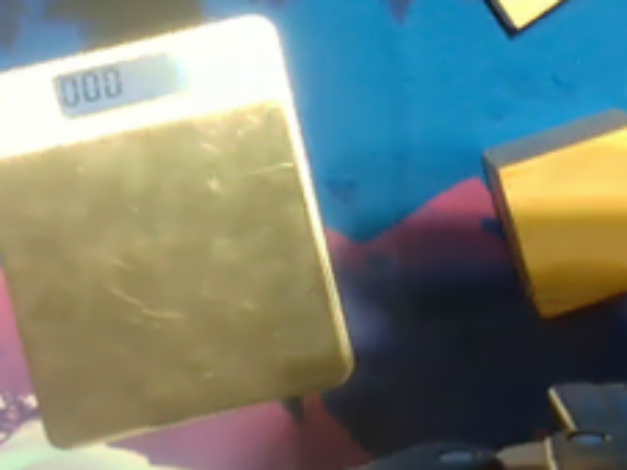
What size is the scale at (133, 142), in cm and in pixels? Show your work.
Actual size ≈ 12.5 cm
Edge pixels: (111, 47), (197, 416)
Apparent size = √((197 − 111)² + (416 − 47)²) = 379 px
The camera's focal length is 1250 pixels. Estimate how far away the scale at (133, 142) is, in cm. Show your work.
Distance = focal length × actual size ÷ apparent size = 1250 × 12.5 ÷ 379 = 41.2 cm
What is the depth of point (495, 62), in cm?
42.1
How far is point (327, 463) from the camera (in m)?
0.433
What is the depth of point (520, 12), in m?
0.392
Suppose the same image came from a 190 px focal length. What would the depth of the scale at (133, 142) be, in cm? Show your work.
Distance = focal length × actual size ÷ apparent size = 190 × 12.5 ÷ 379 = 6.3 cm
